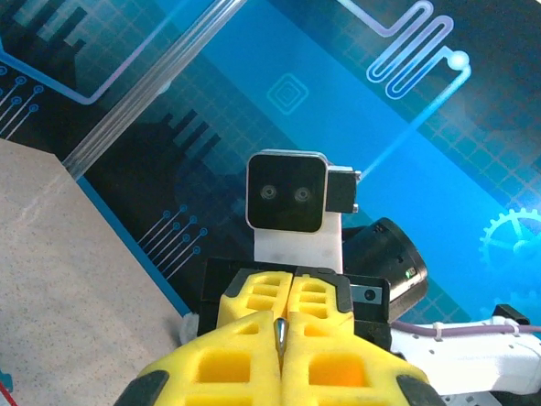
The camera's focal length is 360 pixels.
(1) How far is it from pixel <245, 347> over to pixel <284, 144>? Measure in inches. No need to be exact. Number only.
Solution: 28
(2) How far away does pixel <438, 126> sit from the point where this was shot? Measure in inches. No need to be exact. Number only.
Solution: 28
(3) whether pixel <98, 398> is farther from the viewer than pixel <25, 167>
Solution: No
